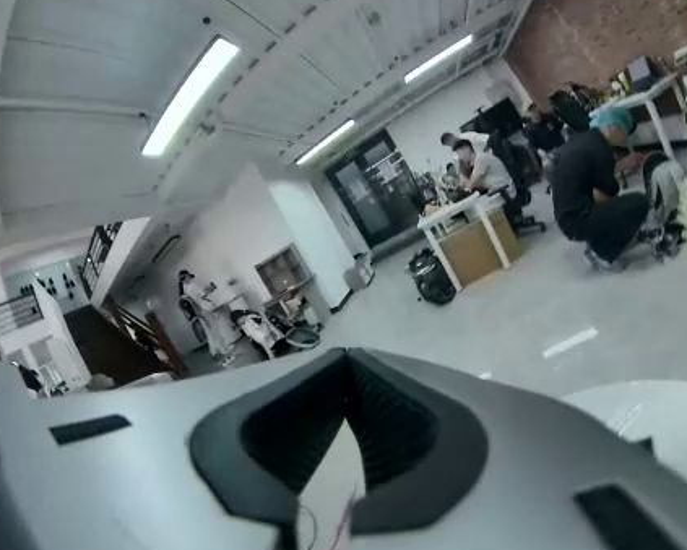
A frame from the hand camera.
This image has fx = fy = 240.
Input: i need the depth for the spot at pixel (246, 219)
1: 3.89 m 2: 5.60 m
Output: 1: 3.89 m
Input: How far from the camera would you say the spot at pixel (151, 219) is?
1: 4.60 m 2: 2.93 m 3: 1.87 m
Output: 2: 2.93 m
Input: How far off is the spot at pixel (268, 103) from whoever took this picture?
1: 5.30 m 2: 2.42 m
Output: 2: 2.42 m
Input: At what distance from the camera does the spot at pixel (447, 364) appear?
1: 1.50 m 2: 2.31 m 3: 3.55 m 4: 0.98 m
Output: 1: 1.50 m
